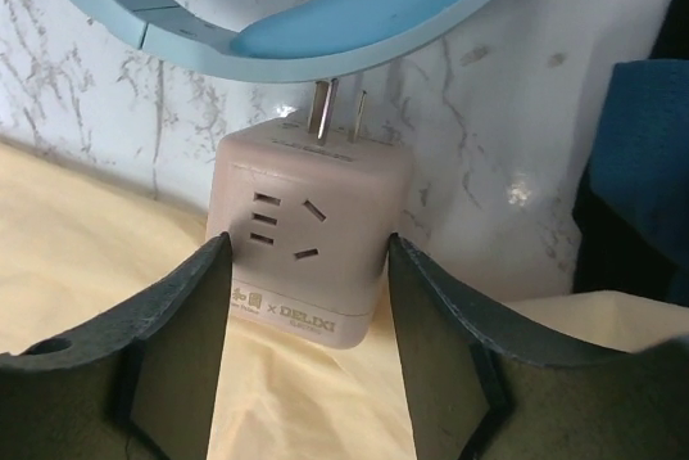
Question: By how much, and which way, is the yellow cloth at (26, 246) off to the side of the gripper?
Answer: That's 14.6 cm left.

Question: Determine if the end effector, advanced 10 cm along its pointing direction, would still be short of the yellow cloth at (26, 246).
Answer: no

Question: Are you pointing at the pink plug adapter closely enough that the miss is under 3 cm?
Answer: yes

